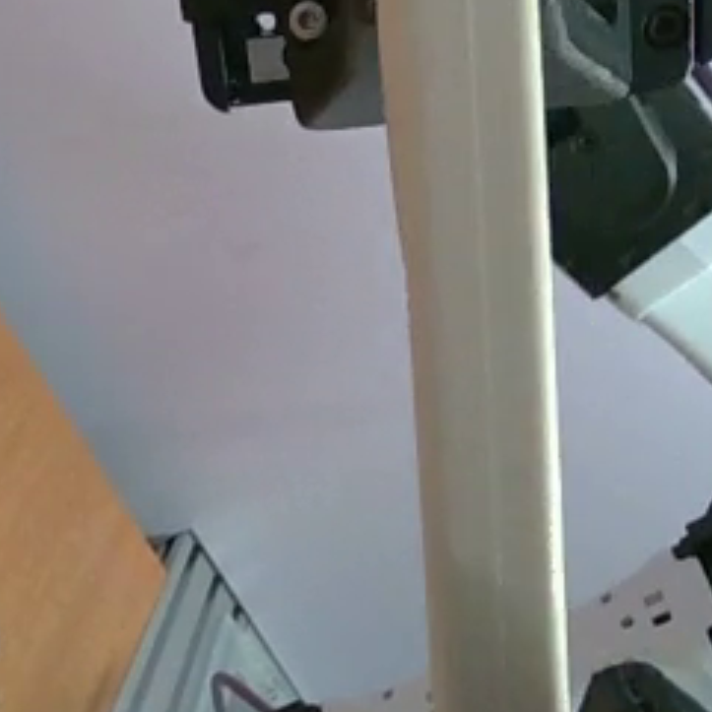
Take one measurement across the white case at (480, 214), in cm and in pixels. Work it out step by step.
Actual size ≈ 1.2 cm
Edges: (399, 218), (544, 212)
Apparent size = √((544 − 399)² + (218 − 212)²) = 145 px
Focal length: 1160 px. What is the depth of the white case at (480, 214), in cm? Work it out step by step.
Distance from the camera = focal length × actual size / apparent size = 1160 × 1.2 / 145 = 9.6 cm
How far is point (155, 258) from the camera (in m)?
0.79
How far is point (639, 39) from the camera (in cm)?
20.6
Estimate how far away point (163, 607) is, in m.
0.78
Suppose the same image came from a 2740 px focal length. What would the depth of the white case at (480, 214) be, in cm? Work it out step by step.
Distance from the camera = focal length × actual size / apparent size = 2740 × 1.2 / 145 = 22.7 cm
